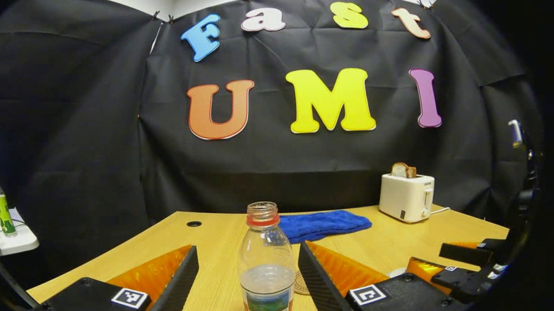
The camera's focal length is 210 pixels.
So how far away from us is the spot at (101, 216) in this picture (cm)? Round it. Around 48 centimetres
From the camera, how far is the spot at (330, 99) (cm)? Round it. Around 75 centimetres
By how much does the camera's distance to the spot at (188, 90) exceed its distance to the spot at (143, 299) (cm)? Round it. Around 72 centimetres
Depth to the spot at (181, 113), please. Give it in cm. Round it. Around 76 centimetres
From where this photo was taken, how far away is the spot at (398, 156) (cm)? Round it. Around 72 centimetres
Range to the spot at (105, 88) (cm)? Round it. Around 53 centimetres
how far is the spot at (143, 299) from the spot at (101, 216) in real life
Give it in cm. Round it. Around 74 centimetres
